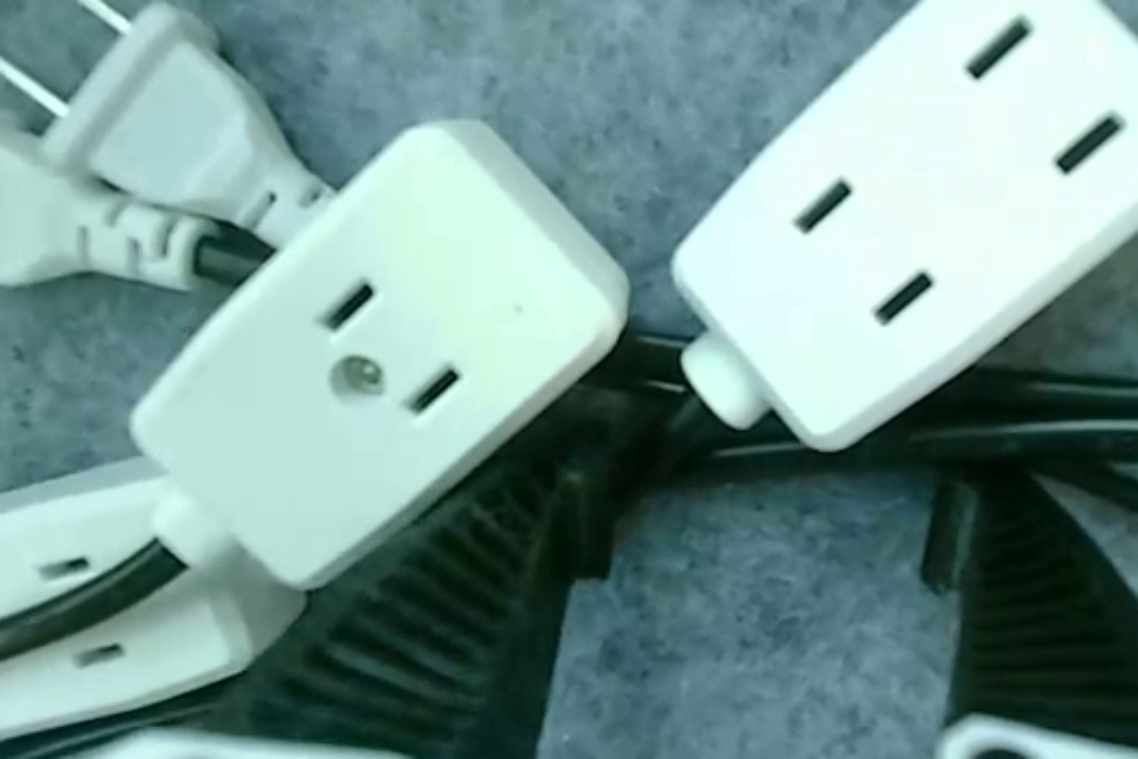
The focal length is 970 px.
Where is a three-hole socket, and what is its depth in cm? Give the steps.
Location: (384, 340)
Opposite edges: (280, 251), (482, 460)
Apparent size = √((482 − 280)² + (460 − 251)²) = 291 px
Actual size ≈ 3.7 cm
Distance from the camera = focal length × actual size / apparent size = 970 × 3.7 / 291 = 12.3 cm
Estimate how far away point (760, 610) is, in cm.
16.7
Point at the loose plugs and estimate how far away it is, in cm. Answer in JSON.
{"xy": [154, 115], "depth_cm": 15.8}
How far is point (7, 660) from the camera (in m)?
0.143
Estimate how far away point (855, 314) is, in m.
0.116
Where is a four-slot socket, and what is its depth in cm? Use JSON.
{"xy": [955, 180], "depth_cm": 11.1}
